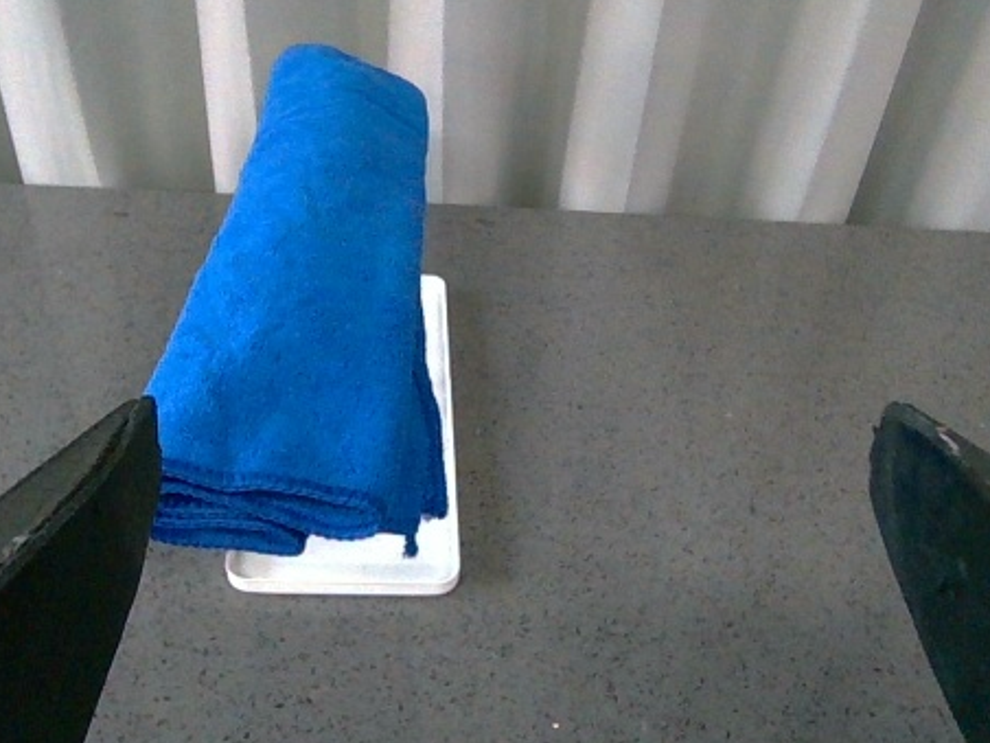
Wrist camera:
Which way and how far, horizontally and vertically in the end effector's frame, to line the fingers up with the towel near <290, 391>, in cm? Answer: 5.8cm to the left, 13.2cm down
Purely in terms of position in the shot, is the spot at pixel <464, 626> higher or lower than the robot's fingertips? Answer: lower
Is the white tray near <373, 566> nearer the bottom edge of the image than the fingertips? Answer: yes
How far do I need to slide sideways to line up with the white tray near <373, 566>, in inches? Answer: 1.3in to the left
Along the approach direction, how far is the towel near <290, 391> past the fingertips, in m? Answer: 0.171m
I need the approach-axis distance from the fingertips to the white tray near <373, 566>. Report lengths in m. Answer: 0.202m
